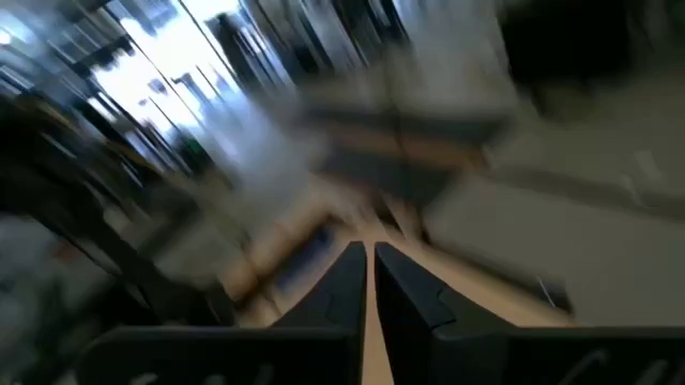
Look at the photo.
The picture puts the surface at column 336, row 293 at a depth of 0.07 m.
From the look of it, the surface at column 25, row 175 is 0.33 m from the camera.
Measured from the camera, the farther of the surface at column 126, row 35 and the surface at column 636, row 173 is the surface at column 126, row 35.
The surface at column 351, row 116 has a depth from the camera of 2.44 m.
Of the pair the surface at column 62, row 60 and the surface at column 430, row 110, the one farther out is the surface at column 62, row 60.
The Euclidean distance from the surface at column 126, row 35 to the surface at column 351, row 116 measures 1.77 m.
